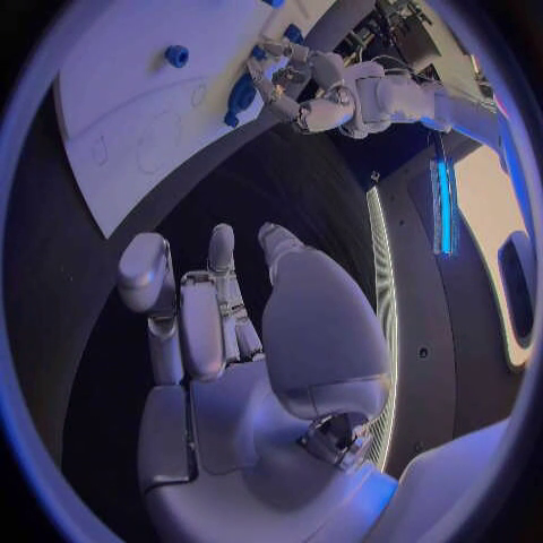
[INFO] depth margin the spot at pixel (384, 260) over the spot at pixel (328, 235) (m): 0.56
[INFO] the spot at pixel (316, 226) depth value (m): 1.21
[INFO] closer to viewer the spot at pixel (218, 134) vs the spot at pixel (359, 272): spot at pixel (218, 134)
